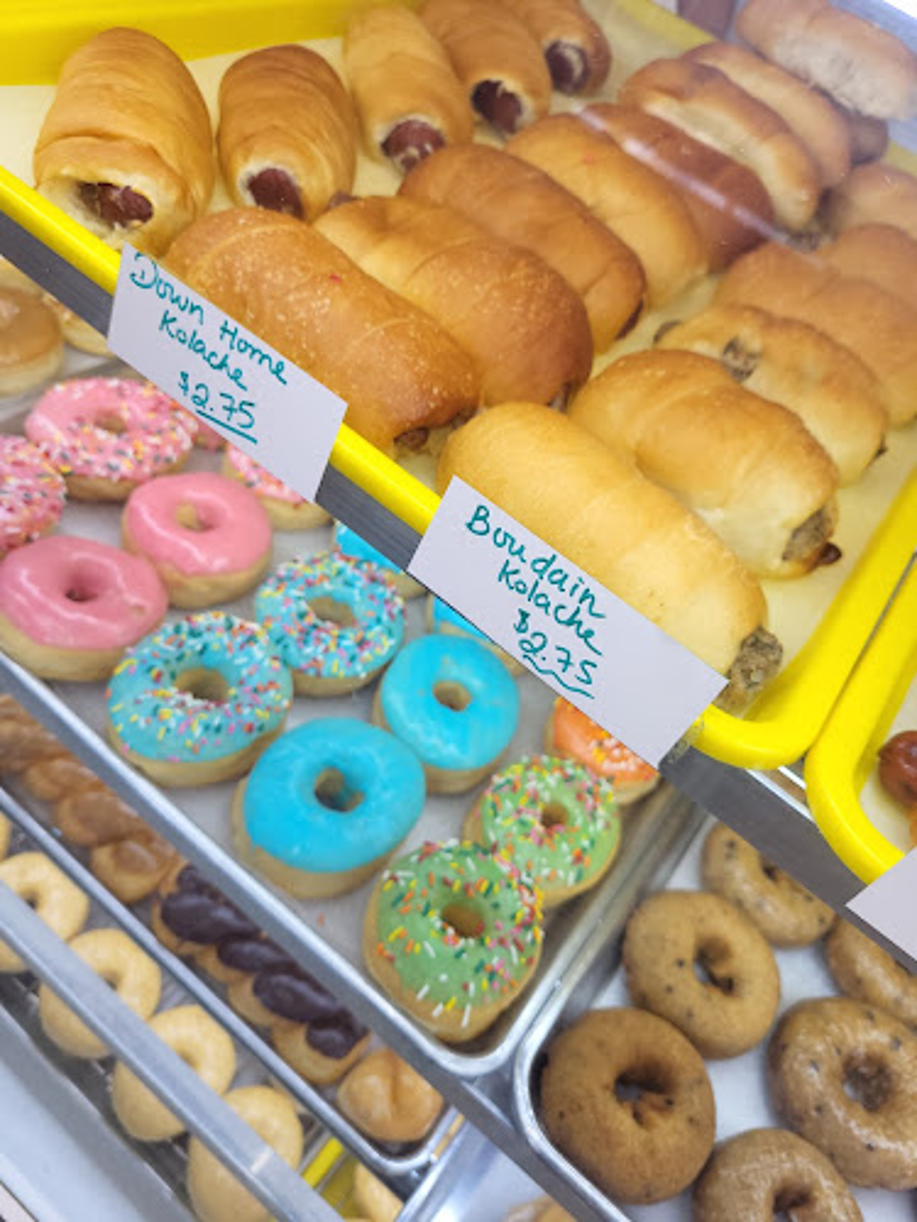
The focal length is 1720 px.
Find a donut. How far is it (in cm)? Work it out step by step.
Location: (451, 937)
Edge pixels: (431, 844), (465, 1039)
Size in the image = √((465 − 431)² + (1039 − 844)²) = 198 px
Physical size ≈ 8.8 cm
Distance = focal length × physical size / size in the image = 1720 × 8.8 / 198 = 76.4 cm
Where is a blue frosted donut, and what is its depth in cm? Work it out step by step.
Location: (328, 805)
Edge pixels: (250, 856), (412, 751)
Size in the image = √((412 − 250)² + (856 − 751)²) = 193 px
Physical size ≈ 8.8 cm
Distance = focal length × physical size / size in the image = 1720 × 8.8 / 193 = 78.4 cm
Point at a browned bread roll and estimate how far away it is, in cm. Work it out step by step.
Location: (619, 534)
Edge pixels: (475, 419), (778, 663)
Size in the image = √((778 − 475)² + (663 − 419)²) = 389 px
Physical size ≈ 12.9 cm
Distance = focal length × physical size / size in the image = 1720 × 12.9 / 389 = 57.0 cm
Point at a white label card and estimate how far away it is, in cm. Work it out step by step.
Location: (563, 624)
Edge pixels: (434, 521), (688, 724)
Size in the image = √((688 − 434)² + (724 − 521)²) = 325 px
Physical size ≈ 10.3 cm
Distance = focal length × physical size / size in the image = 1720 × 10.3 / 325 = 54.5 cm
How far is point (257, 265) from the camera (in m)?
0.620
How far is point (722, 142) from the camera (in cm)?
73.8
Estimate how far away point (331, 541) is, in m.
0.938
